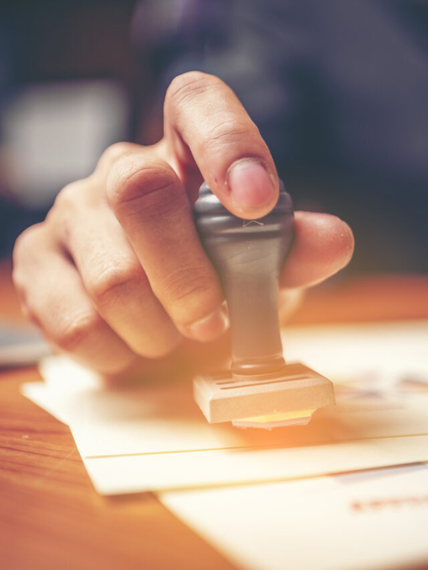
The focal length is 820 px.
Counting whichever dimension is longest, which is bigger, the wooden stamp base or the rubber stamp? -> The rubber stamp
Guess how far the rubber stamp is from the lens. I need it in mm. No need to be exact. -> 245 millimeters
